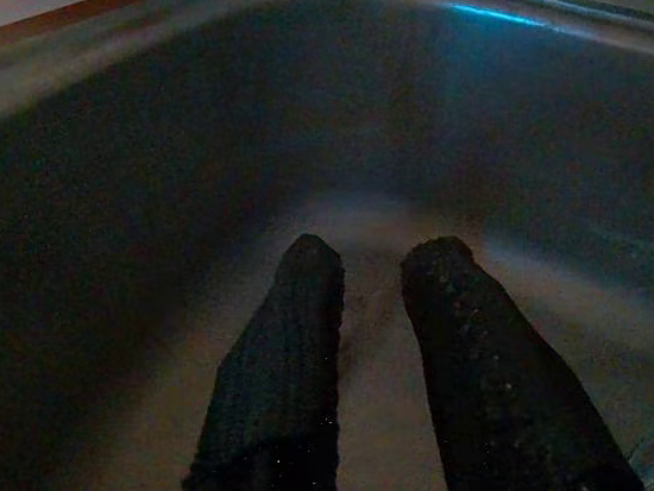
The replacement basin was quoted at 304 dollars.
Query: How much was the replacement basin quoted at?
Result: 304 dollars
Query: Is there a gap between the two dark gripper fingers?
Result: Yes, the two fingers are held apart with a gap between them.
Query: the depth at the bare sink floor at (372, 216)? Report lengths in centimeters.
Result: 32.8 cm
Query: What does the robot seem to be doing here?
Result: It seems to be reaching its gripper down into an empty sink-like basin, though the exact task isn't clear.
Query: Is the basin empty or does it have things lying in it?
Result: It looks empty.
